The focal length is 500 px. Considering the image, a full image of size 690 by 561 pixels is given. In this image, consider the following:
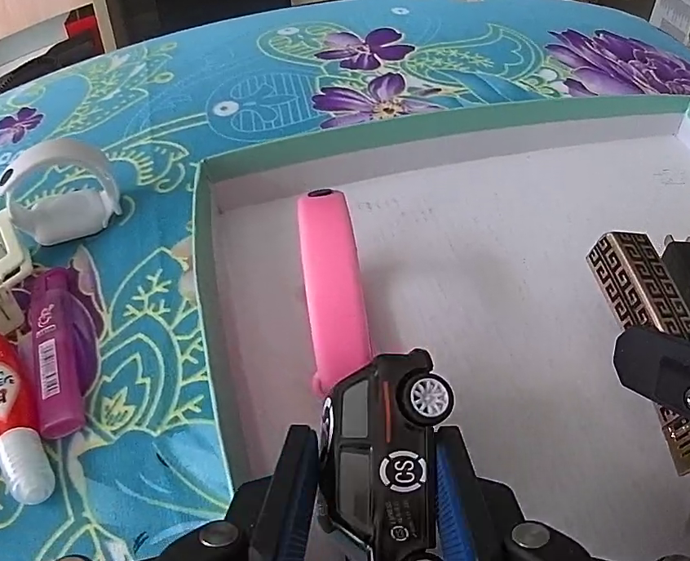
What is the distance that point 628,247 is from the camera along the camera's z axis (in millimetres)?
142

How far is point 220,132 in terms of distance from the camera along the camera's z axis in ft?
0.867

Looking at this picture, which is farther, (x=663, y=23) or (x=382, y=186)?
(x=663, y=23)

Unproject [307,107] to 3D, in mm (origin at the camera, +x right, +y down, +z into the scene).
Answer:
(-22, -100, 276)

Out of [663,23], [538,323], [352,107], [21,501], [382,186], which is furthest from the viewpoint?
[663,23]

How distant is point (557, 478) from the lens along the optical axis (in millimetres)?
141

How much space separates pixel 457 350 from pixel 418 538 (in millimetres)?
85

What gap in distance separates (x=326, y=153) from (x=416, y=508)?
0.522ft

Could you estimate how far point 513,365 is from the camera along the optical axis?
168mm

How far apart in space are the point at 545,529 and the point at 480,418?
82mm

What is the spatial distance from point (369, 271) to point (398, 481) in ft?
0.344

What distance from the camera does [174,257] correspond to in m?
0.211

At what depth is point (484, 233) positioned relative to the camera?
0.209 meters

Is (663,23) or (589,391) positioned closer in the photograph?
(589,391)

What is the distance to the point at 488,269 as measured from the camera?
0.643ft

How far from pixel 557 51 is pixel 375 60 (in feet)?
0.463

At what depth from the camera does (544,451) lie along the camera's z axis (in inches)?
5.77

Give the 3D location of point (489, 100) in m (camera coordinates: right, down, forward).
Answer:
(0.087, -0.111, 0.282)

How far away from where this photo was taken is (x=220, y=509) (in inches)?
5.59

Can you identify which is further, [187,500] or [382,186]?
[382,186]

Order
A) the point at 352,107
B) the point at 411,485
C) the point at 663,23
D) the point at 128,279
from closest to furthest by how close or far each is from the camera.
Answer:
the point at 411,485
the point at 128,279
the point at 352,107
the point at 663,23

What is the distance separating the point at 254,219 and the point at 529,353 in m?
0.128

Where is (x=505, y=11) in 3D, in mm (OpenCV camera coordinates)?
(131, -227, 362)
